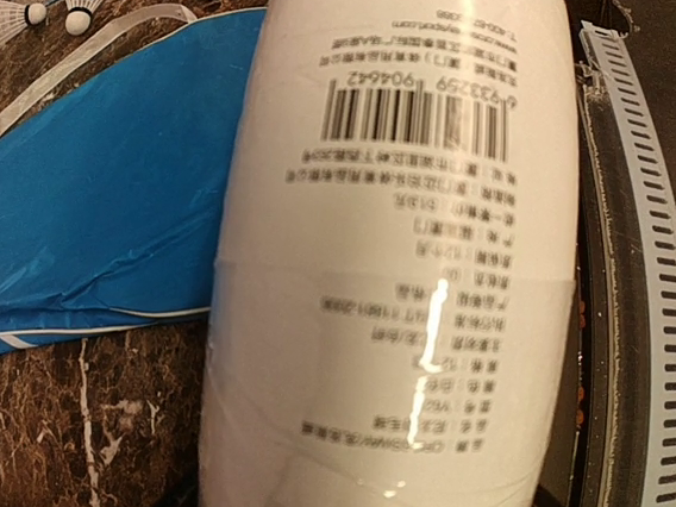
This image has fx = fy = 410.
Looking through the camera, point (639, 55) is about 26.2cm away.
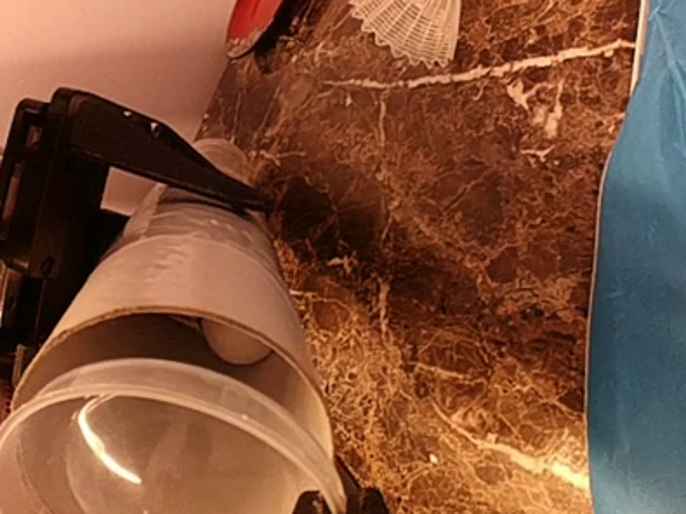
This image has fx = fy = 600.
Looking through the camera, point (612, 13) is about 22.4cm away.
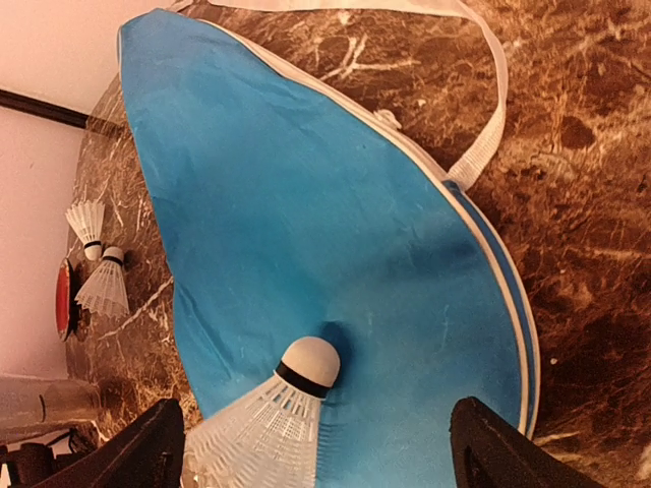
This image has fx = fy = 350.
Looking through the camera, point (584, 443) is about 9.5cm away.
